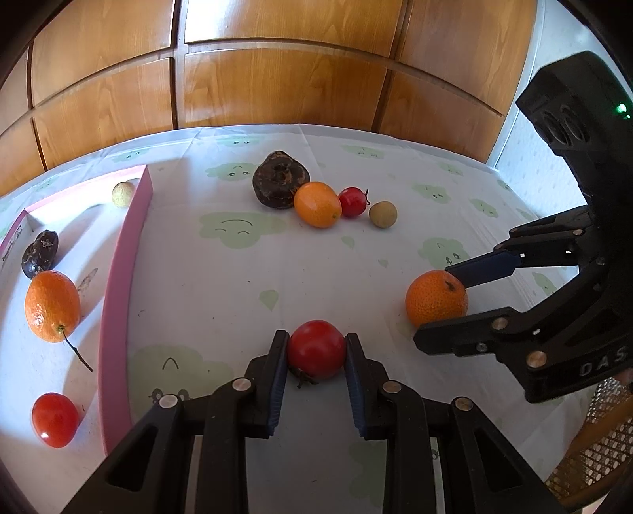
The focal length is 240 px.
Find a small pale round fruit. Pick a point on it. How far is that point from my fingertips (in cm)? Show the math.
Where the fingertips would meet: at (314, 338), depth ≈ 13.1 cm
Small pale round fruit: at (383, 213), depth ≈ 19.3 cm
Forward = object depth - fingertip depth = 19.3 - 13.1 = 6.2 cm
Right of the fingertips ≈ 5.8 cm
Down from the fingertips ≈ -8.7 cm
Straight-line distance = √(forward² + right² + down²) = √(6.2² + 5.8² + (-8.7)²) = 12.2 cm
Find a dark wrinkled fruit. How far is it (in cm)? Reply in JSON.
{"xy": [280, 175], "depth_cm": 18.7}
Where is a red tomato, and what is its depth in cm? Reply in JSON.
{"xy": [352, 199], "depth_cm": 19.5}
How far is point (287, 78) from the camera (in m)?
0.313
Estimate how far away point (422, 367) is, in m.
0.123
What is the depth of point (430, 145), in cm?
46.1
